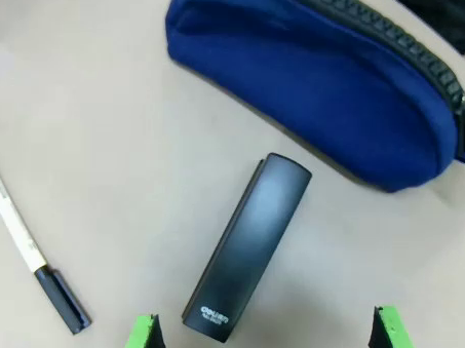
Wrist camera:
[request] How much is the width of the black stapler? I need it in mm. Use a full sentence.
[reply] The span of the black stapler from edge to edge is 30 mm.
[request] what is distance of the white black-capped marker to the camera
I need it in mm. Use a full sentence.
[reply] Judging by eye, the white black-capped marker is 226 mm from the camera.
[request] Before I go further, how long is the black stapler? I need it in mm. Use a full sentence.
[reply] A ruler laid along the black stapler would read about 111 mm.
